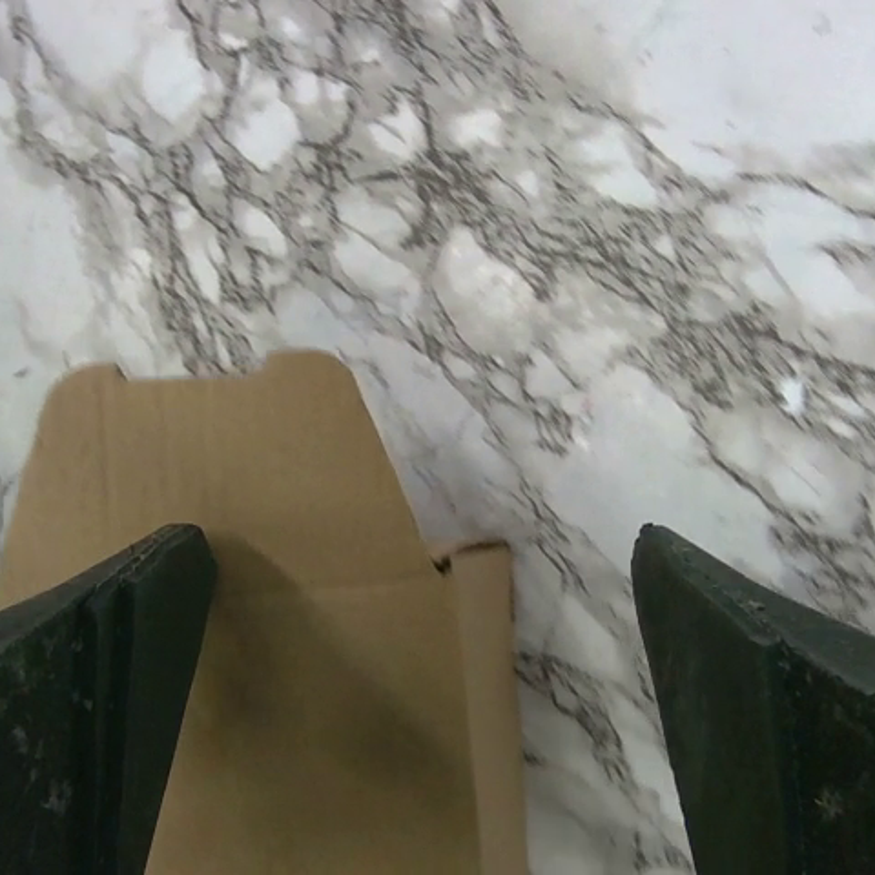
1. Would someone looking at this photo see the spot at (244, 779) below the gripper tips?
Yes
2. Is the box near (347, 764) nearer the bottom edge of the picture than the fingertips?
Yes
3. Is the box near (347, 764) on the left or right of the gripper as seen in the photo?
Left
